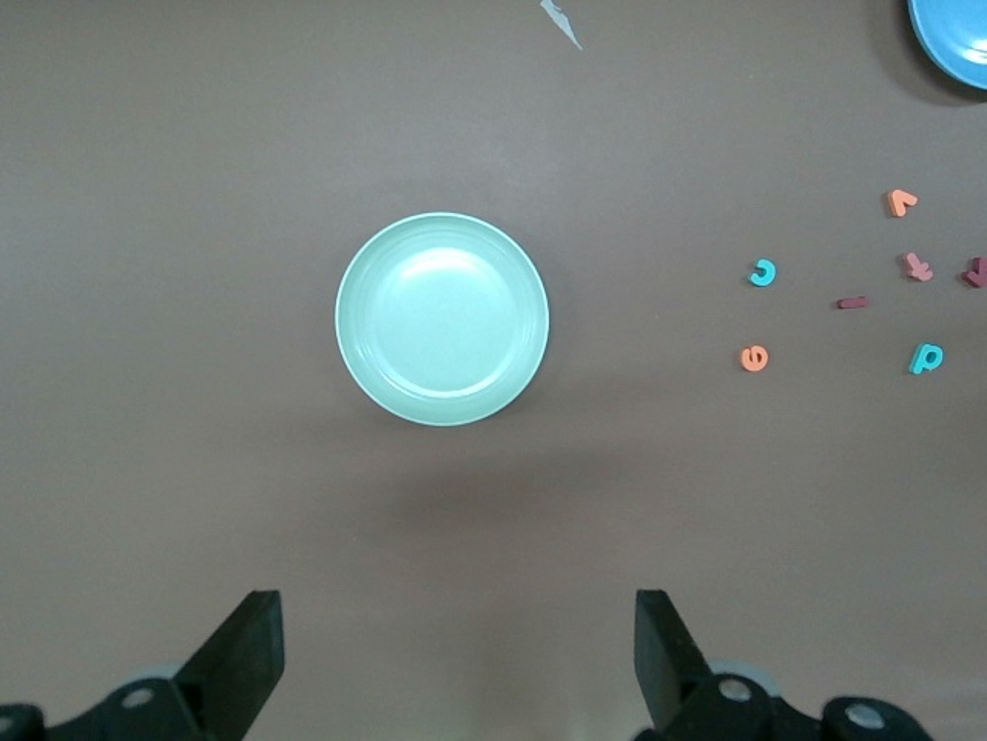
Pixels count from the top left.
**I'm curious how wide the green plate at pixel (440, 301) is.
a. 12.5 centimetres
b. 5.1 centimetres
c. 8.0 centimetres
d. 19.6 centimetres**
d

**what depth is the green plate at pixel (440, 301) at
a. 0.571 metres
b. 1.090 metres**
a

